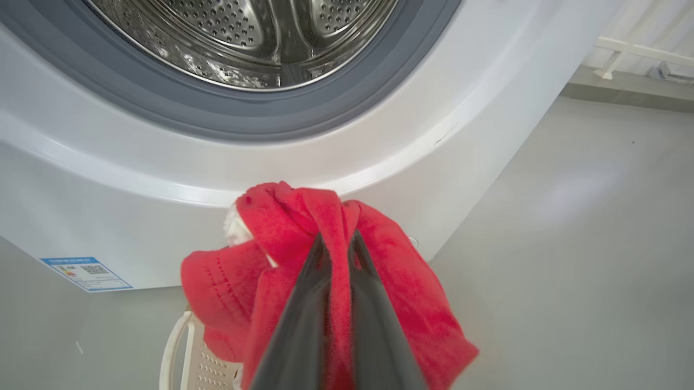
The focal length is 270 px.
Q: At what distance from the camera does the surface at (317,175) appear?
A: approximately 317 mm
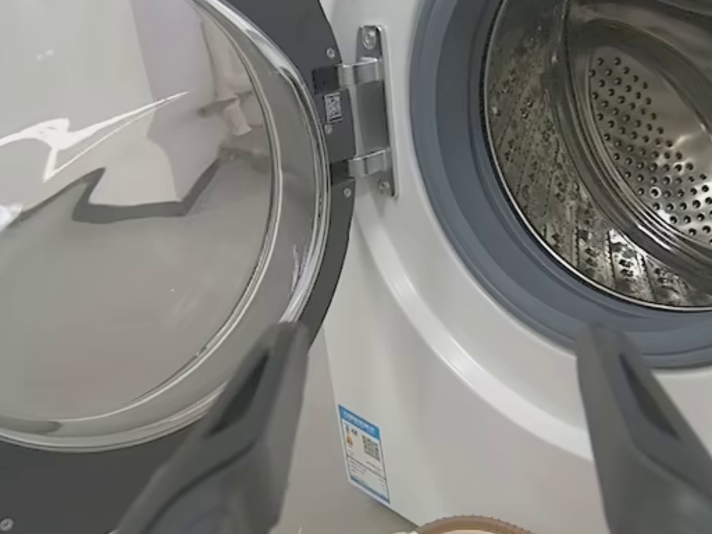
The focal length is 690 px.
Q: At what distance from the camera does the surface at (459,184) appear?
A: approximately 561 mm
